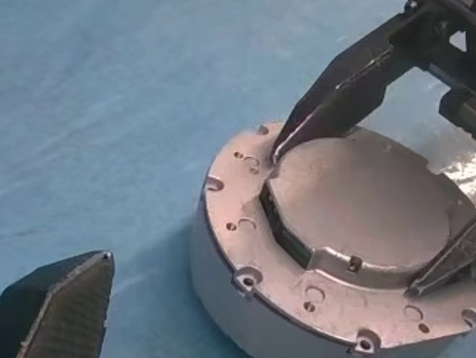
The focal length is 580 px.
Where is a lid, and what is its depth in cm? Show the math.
Position in the image: (364, 206)
Edge pixels: (299, 147), (421, 267)
Span in the image = √((421 - 299)² + (267 - 147)²) = 171 px
Physical span ≈ 5.5 cm
Depth = focal length · physical span / span in the image = 580 · 5.5 / 171 = 18.7 cm
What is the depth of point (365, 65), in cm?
20.0
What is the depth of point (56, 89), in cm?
24.4
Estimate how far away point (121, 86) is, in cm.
25.4
